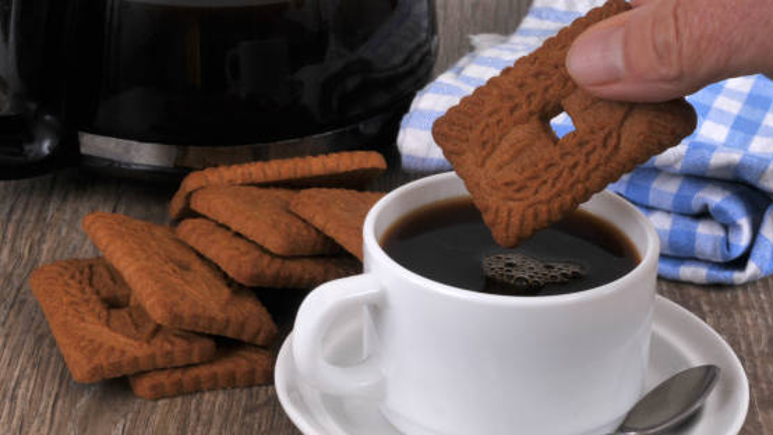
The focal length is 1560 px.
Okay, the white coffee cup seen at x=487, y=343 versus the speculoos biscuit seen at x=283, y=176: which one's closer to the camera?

The white coffee cup.

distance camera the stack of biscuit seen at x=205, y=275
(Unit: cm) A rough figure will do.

53 cm.

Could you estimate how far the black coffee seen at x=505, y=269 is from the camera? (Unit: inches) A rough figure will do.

18 in.

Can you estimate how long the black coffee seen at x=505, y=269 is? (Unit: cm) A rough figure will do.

8 cm.

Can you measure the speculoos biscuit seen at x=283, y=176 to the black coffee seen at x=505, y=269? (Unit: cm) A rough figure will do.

13 cm.

